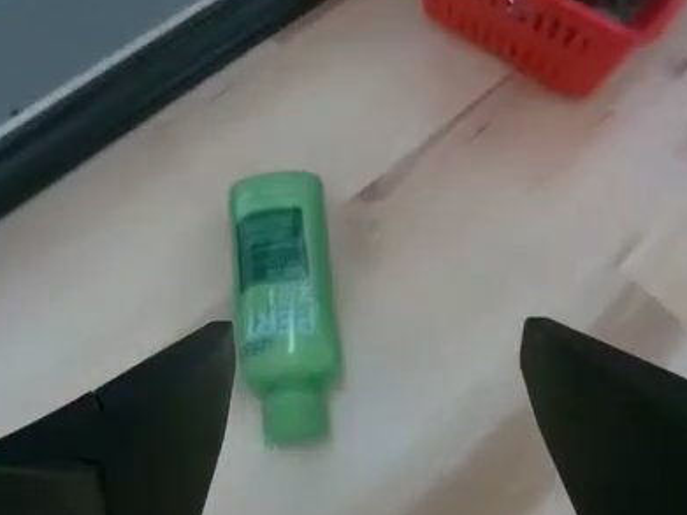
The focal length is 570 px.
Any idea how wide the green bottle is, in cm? Around 3.5 cm
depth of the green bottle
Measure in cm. Around 19.3 cm
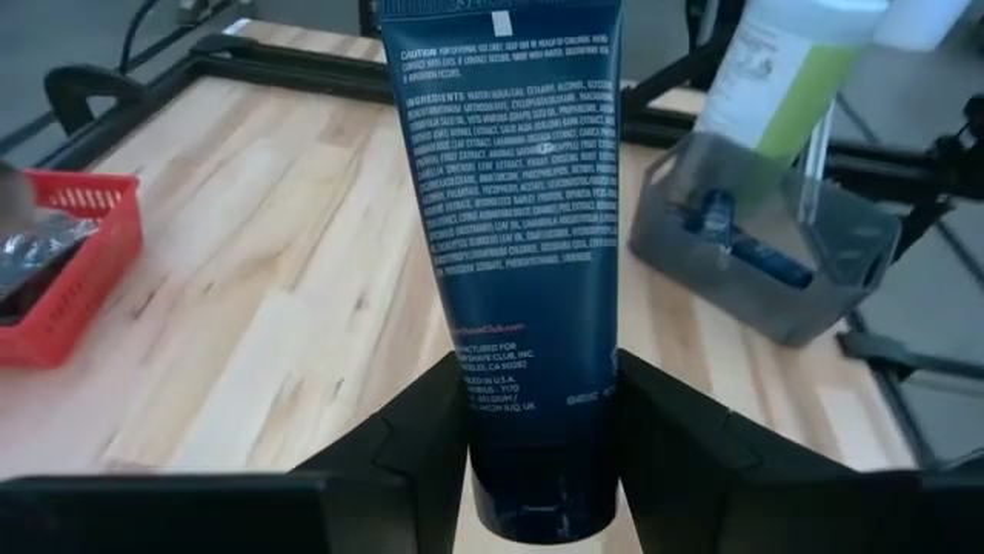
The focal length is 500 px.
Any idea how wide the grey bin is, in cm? Around 18.6 cm
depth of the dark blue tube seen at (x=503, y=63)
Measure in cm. Around 7.4 cm
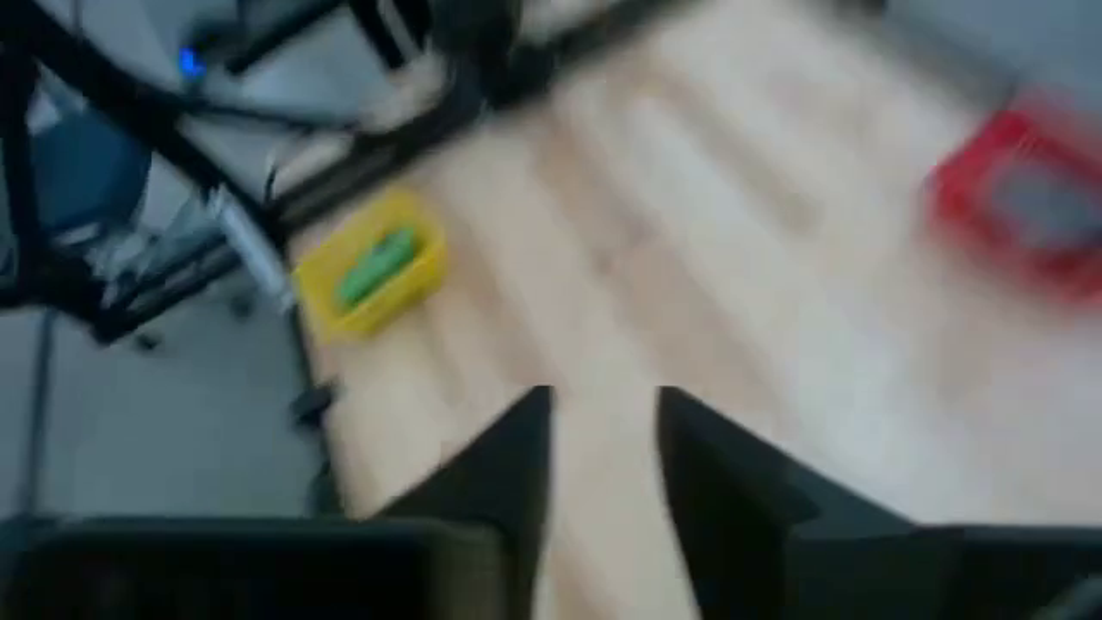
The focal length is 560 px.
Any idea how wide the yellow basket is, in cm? Around 11.4 cm
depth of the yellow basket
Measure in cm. Around 61.9 cm
